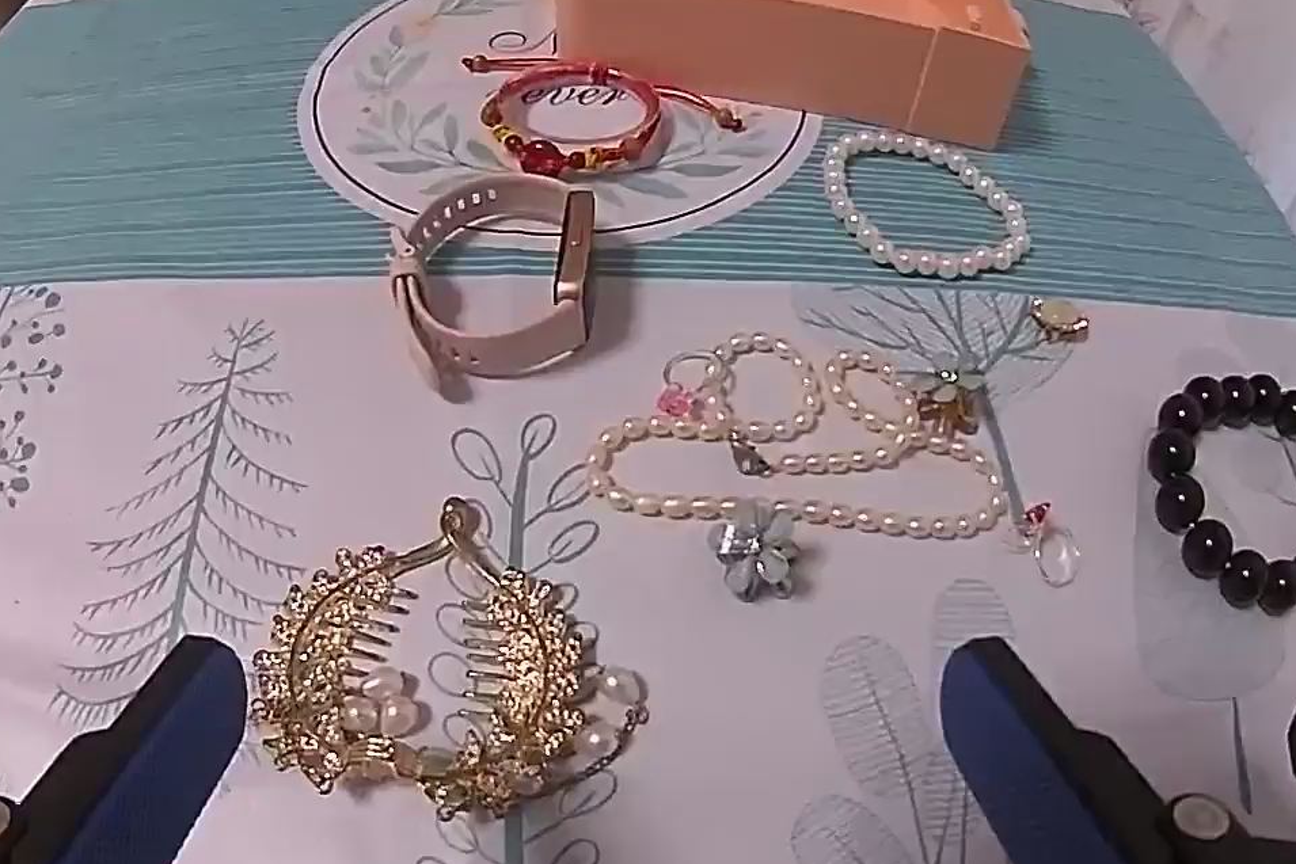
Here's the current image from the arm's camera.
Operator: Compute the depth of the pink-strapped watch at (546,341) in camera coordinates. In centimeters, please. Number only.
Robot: 21.7
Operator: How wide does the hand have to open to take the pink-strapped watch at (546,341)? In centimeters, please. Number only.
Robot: 5.3
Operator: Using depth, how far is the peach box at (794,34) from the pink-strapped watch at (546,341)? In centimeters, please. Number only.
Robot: 15.1
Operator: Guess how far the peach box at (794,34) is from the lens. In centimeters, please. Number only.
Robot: 27.1
